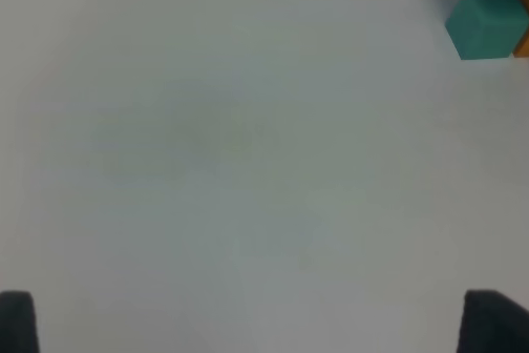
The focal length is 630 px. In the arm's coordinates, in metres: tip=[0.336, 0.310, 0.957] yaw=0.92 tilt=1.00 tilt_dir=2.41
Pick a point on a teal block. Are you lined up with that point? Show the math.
Teal block: at (489, 20)
Where the gripper would land, going straight down: below the picture
Error right in the picture ≈ 0.208 m
Error up in the picture ≈ 0.298 m
Picture right, in the arm's axes = (cos(yaw), sin(yaw)) = (cos(0.92), sin(0.92)) = (0.606, 0.796)
Picture up, in the arm's axes = (-sin(yaw), cos(yaw)) = (-0.796, 0.606)
Move = error right × picture right + error up × picture up = 0.208 × (0.606, 0.796) + 0.298 × (-0.796, 0.606) = (-0.111, 0.346) m
Target = tip + move = (0.336, 0.310) + (-0.111, 0.346) = (0.225, 0.656) m
Length of the move = √((-0.111)² + 0.346²) = 0.363 m
Lined up (within 0.02 m)? 0.363 ≥ 0.02, so no
